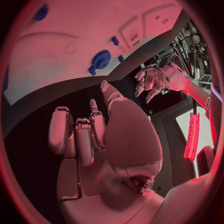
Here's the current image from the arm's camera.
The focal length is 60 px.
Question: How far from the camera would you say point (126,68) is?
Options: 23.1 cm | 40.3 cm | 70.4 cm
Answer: 40.3 cm

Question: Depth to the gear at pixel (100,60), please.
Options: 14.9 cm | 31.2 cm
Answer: 14.9 cm

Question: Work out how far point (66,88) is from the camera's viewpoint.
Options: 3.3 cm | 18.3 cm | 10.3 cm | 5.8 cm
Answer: 18.3 cm

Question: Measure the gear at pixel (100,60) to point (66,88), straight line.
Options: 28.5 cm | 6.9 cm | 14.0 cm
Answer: 14.0 cm

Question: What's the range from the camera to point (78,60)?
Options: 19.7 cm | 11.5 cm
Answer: 11.5 cm

